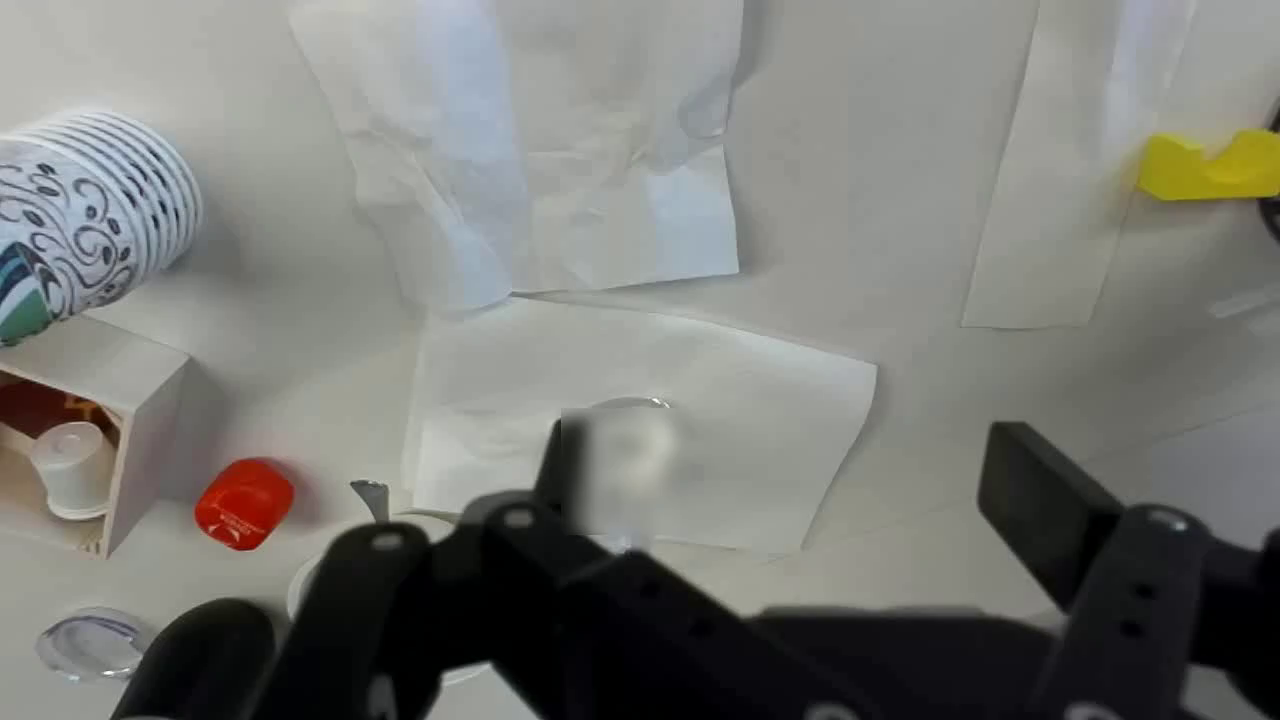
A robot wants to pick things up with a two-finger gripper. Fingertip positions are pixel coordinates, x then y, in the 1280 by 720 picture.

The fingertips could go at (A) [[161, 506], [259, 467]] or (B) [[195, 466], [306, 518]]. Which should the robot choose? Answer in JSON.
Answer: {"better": "B", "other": "blocked"}

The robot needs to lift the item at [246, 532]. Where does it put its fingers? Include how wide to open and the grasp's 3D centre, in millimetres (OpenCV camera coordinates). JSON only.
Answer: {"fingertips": [[201, 468], [302, 516]], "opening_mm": 71, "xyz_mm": [-264, 88, 495]}

